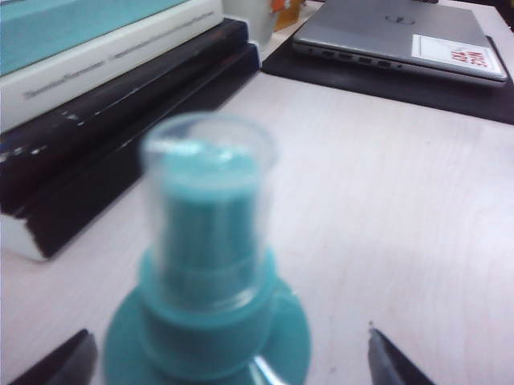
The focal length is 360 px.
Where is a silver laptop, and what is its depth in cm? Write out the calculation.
Position in the image: (398, 35)
Edges: (309, 20), (493, 49)
Span in pixels = √((493 − 309)² + (49 − 20)²) = 186 px
Real span ≈ 21.8 cm
Distance from the camera = focal length × real span / span in pixels = 360 × 21.8 / 186 = 42.2 cm
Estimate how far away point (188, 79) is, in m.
0.278
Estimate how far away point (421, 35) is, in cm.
44.5
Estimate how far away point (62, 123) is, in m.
0.187
